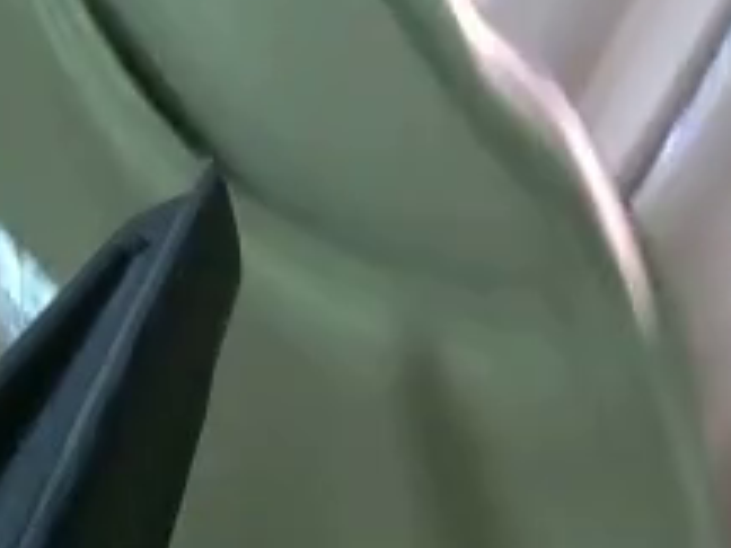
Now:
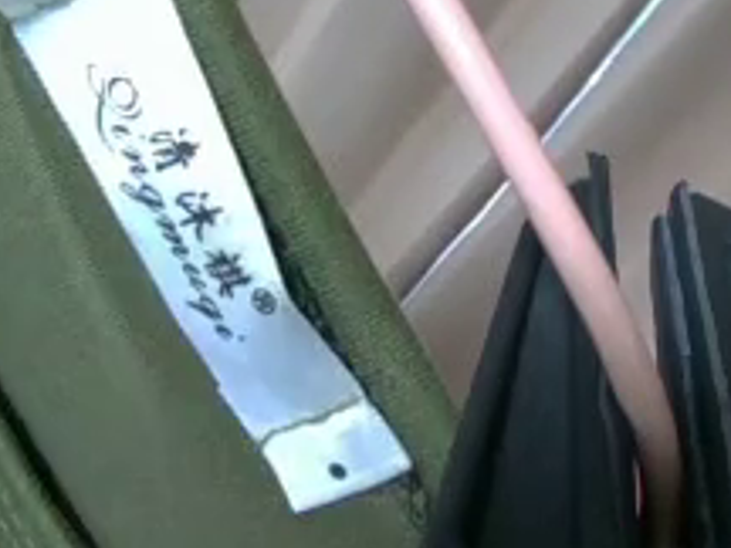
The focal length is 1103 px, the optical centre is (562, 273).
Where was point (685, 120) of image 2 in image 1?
out of view
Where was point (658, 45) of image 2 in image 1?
out of view
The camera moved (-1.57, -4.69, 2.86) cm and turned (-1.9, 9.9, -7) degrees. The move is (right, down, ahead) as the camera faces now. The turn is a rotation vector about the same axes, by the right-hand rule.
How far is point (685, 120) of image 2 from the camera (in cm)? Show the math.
Same point in image 1: out of view, so can't triangulate
Estimated depth ~ 72.8 cm
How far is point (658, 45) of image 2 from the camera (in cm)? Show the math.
Same point in image 1: out of view, so can't triangulate
Estimated depth ~ 71.3 cm
